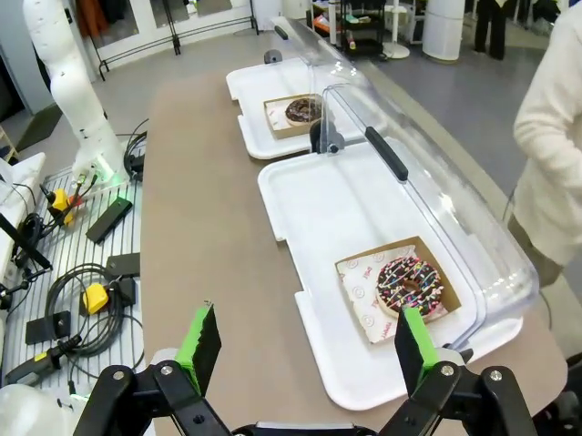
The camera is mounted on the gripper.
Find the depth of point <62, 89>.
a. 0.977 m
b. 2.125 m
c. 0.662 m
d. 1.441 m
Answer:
c
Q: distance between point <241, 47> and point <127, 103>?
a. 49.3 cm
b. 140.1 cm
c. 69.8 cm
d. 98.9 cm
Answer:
b
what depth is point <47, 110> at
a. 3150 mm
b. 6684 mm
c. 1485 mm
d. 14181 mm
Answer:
a
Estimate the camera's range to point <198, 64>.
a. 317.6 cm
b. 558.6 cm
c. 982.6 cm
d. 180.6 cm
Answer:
a
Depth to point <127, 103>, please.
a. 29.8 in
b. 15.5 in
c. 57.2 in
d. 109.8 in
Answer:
d
